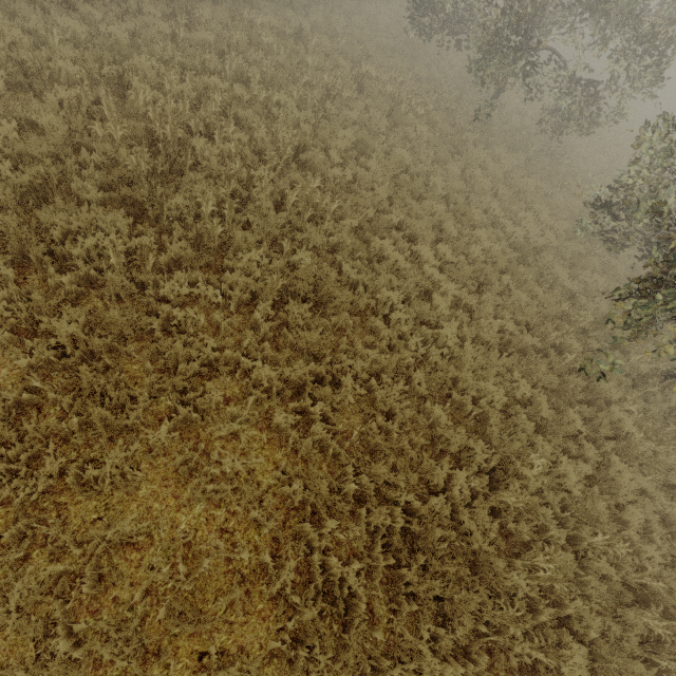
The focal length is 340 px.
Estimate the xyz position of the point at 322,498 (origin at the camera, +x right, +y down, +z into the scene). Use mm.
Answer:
(-204, 2127, 4492)

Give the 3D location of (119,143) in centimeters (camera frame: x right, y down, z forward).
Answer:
(-436, -390, 676)

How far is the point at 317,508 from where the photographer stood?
4754mm

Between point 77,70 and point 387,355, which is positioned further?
point 77,70

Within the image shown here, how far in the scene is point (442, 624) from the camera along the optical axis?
15.1ft

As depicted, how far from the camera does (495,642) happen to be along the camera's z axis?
15.2 ft

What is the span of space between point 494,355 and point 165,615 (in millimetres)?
6746

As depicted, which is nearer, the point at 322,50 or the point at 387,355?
the point at 387,355

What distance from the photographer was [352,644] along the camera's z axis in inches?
150

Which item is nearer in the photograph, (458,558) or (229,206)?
(458,558)

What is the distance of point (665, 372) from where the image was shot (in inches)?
364

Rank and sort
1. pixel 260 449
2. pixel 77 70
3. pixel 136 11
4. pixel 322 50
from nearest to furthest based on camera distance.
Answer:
pixel 260 449 → pixel 77 70 → pixel 136 11 → pixel 322 50

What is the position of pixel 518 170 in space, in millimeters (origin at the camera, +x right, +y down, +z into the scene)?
(7426, -6903, 13938)

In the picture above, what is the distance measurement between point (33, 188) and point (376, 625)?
8420mm

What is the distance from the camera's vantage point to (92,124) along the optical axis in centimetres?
683

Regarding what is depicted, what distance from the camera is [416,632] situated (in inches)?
176

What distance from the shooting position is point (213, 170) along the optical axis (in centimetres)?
732

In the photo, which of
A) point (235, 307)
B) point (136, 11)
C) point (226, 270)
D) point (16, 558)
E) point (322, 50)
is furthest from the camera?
point (322, 50)

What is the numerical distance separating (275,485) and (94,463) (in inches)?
89.7

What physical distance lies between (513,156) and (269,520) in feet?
53.9

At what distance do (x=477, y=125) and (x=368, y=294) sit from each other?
12446mm

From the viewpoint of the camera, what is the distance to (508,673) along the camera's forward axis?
181 inches

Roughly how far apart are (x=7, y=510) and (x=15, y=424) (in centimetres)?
99
